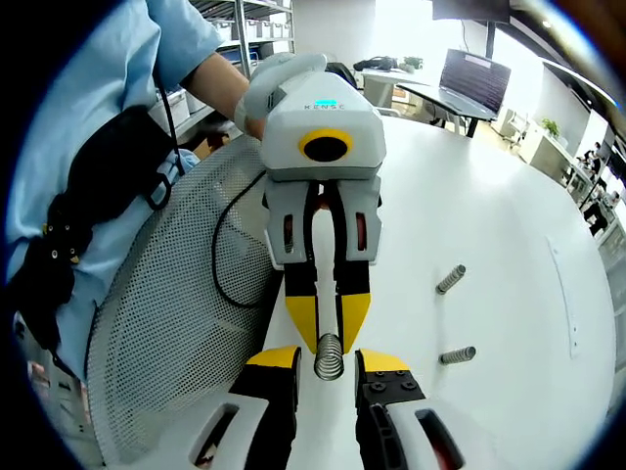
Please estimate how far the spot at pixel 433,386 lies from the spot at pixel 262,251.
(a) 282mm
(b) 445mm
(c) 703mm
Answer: (a) 282mm
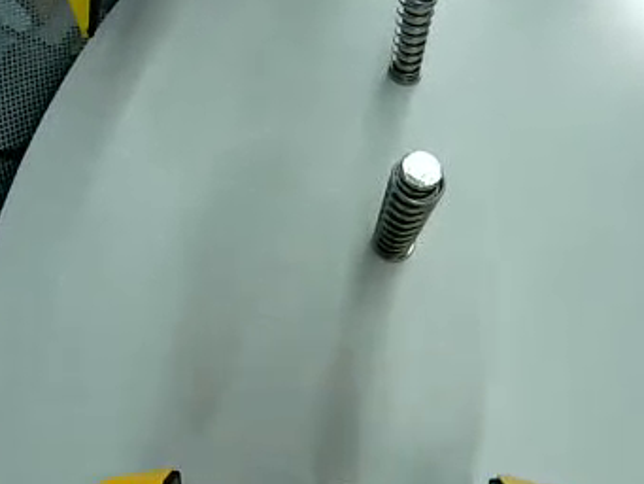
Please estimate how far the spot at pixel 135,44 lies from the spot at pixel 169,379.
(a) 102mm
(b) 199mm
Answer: (b) 199mm
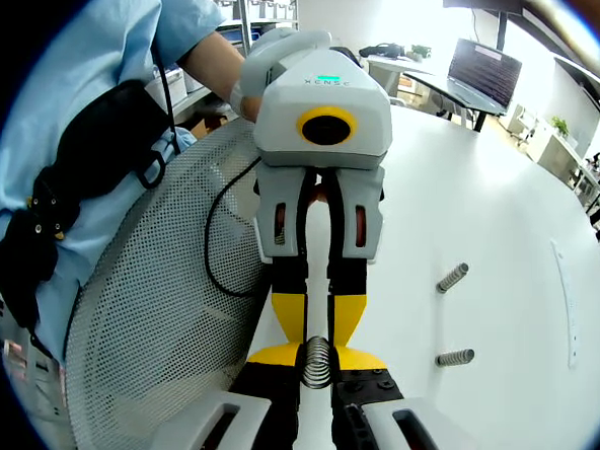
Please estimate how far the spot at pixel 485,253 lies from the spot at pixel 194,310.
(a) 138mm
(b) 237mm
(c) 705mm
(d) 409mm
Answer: (d) 409mm
